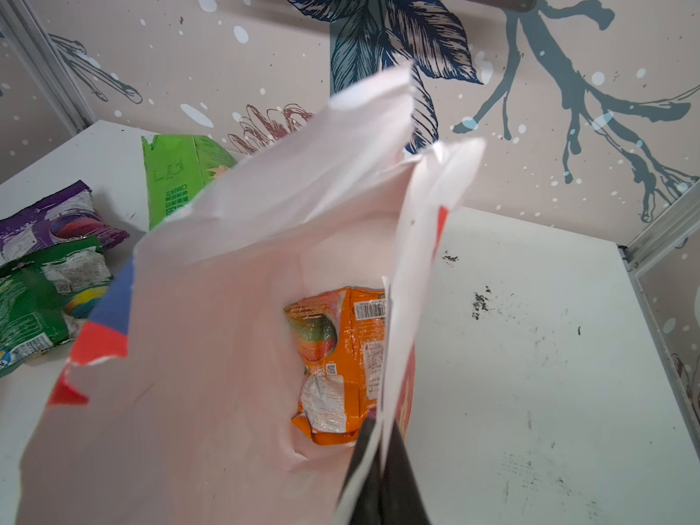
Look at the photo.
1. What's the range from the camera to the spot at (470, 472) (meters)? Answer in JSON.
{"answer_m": 0.332}
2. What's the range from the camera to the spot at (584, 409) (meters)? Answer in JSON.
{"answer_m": 0.372}
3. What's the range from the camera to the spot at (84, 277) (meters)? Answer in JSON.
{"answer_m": 0.394}
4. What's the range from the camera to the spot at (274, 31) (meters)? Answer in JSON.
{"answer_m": 0.495}
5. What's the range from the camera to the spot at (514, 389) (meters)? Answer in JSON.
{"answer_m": 0.385}
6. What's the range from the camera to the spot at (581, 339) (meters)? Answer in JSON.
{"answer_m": 0.430}
